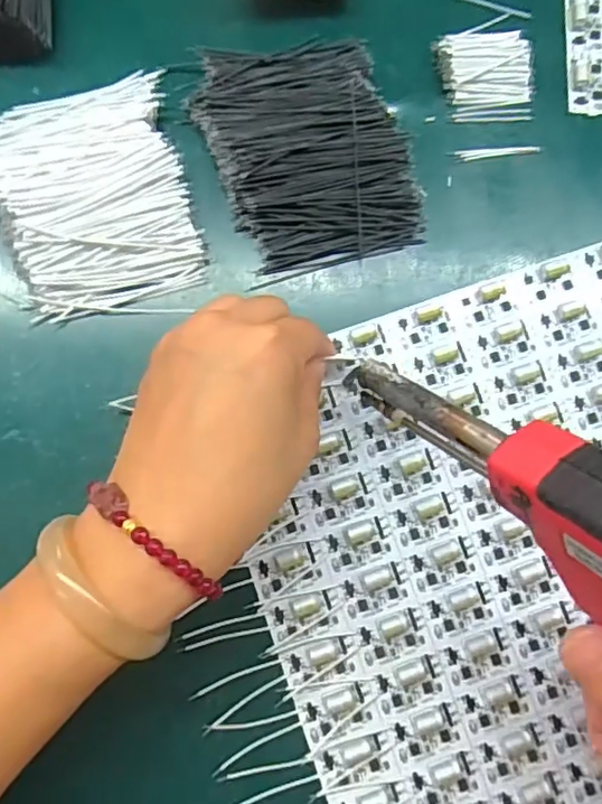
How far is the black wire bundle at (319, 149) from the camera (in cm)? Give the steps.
Edges: (215, 50), (281, 281)
Physical size ≈ 12.2 cm
Apparent size = sqrt((281 - 215)^2 + (281 - 50)^2) = 240 px
Focal length ≈ 640 px
Depth = focal length * physical size / apparent size = 640 * 12.2 / 240 = 32.5 cm
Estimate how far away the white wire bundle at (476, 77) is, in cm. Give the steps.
Edges: (436, 69), (533, 69)
Physical size ≈ 5.2 cm
Apparent size = 533 - 436 = 97 px
Depth = focal length * physical size / apparent size = 640 * 5.2 / 97 = 34.3 cm
